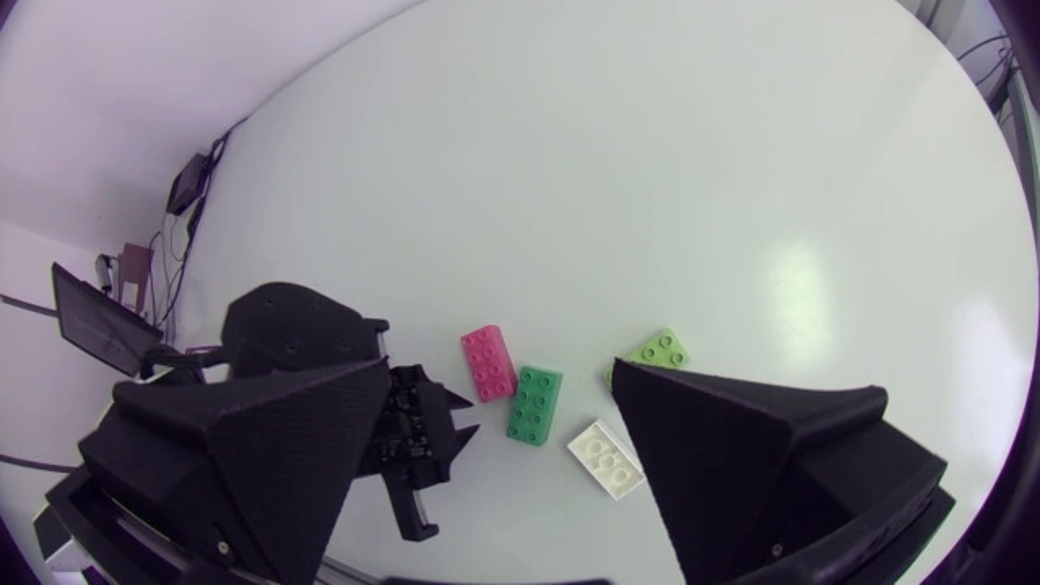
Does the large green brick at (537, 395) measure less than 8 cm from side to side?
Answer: Yes.
